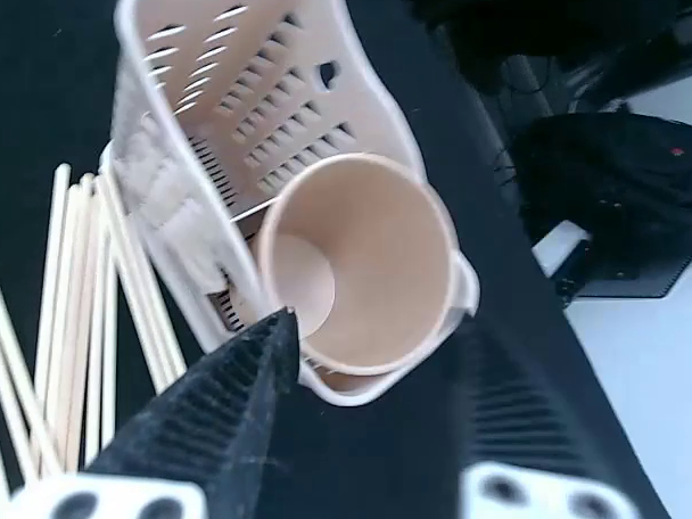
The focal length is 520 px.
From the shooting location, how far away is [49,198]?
0.27 m

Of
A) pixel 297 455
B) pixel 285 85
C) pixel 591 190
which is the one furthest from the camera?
pixel 591 190

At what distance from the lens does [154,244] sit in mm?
278

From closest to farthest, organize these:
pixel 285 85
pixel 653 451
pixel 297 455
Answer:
1. pixel 285 85
2. pixel 297 455
3. pixel 653 451

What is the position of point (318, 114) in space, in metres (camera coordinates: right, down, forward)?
(-0.013, -0.065, 0.231)

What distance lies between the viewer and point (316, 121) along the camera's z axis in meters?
0.23

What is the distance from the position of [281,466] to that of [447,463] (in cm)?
12.1

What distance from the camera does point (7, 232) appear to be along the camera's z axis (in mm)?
258

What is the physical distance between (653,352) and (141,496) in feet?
2.85

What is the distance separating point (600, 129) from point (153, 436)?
115.2 centimetres

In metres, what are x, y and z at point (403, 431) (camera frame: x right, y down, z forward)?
(0.038, 0.115, 0.349)

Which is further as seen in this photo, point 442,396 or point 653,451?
point 653,451

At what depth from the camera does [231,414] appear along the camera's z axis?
0.315 ft

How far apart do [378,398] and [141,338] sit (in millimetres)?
153

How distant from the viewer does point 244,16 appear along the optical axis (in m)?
0.20

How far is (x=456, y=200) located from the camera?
38.0 cm

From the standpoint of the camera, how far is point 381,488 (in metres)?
0.34

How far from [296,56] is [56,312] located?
0.572 feet

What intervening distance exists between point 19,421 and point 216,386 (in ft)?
0.70

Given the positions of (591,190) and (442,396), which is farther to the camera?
(591,190)

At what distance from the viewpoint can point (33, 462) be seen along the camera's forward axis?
25.7 cm

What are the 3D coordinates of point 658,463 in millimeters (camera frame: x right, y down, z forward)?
(410, 268, 687)
